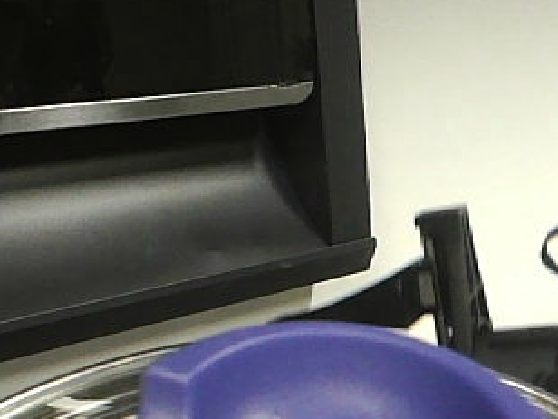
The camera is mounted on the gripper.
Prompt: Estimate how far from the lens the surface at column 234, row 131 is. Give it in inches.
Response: 23.7

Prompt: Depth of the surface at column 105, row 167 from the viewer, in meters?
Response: 0.553

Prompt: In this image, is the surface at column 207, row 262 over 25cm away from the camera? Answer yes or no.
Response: yes

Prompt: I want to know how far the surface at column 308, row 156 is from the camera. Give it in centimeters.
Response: 58.5

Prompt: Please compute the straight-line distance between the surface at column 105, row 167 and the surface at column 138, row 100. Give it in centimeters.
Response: 6.1

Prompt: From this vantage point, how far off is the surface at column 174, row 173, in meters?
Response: 0.576

